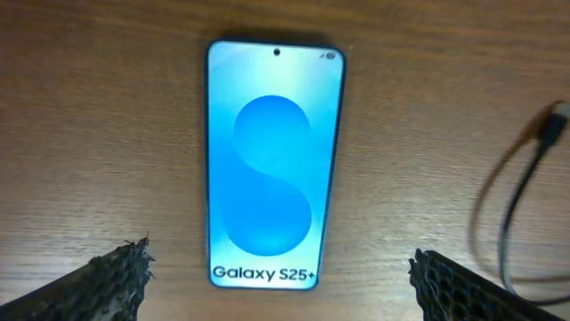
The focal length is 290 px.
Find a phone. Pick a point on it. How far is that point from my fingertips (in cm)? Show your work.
Where the fingertips would meet: pixel (283, 263), depth ≈ 9.5 cm
Phone: pixel (276, 81), depth ≈ 15.8 cm
Ahead = object depth - fingertip depth = 15.8 - 9.5 = 6.3 cm
Right of the fingertips ≈ -0.4 cm
Down from the fingertips ≈ -7.7 cm
Total distance = √(ahead² + right² + down²) = √(6.3² + (-0.4)² + (-7.7)²) = 10.0 cm
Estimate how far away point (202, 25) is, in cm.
15.6
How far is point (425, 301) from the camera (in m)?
0.09
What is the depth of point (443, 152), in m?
0.19
